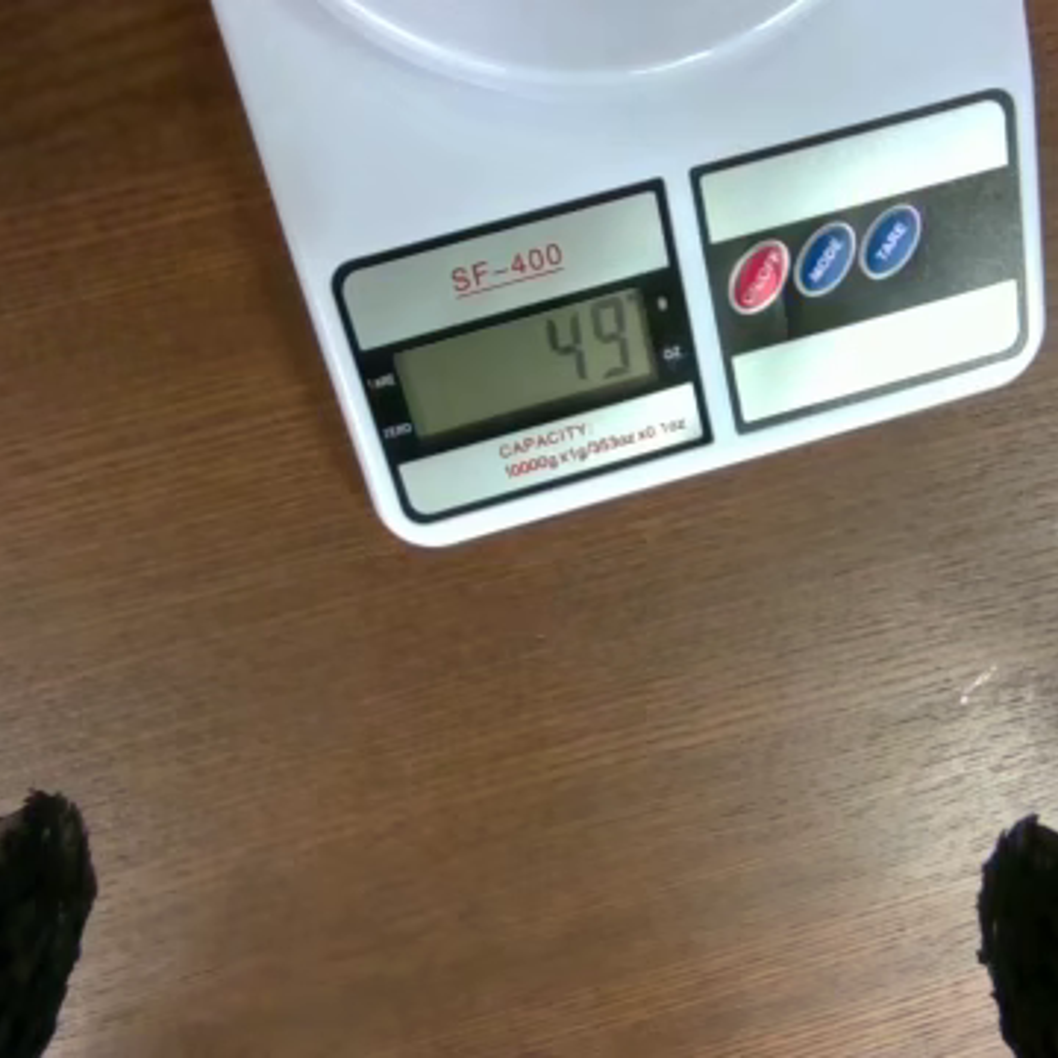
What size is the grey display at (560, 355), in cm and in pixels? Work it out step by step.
Actual size: about 5.1 cm
Edges: (407, 397), (648, 332)
Size in pixels = sqrt((648 - 407)^2 + (397 - 332)^2) = 250 px
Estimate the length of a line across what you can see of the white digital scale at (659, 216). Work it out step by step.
Actual size: about 15.5 cm
Edges: (298, 273), (1038, 273)
Size in pixels = 1038 - 298 = 740 px
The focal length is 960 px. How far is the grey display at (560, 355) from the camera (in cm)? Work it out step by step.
Distance from the camera = focal length * actual size / size in pixels = 960 * 5.1 / 250 = 19.6 cm
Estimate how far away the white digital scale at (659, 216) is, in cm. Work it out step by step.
Distance from the camera = focal length * actual size / size in pixels = 960 * 15.5 / 740 = 20.1 cm
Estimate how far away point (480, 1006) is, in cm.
25.0
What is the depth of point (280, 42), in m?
0.171
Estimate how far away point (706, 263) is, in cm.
19.4
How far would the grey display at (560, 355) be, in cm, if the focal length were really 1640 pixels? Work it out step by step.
Distance from the camera = focal length * actual size / size in pixels = 1640 * 5.1 / 250 = 33.5 cm
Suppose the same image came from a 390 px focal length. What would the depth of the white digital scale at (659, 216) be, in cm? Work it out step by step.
Distance from the camera = focal length * actual size / size in pixels = 390 * 15.5 / 740 = 8.2 cm
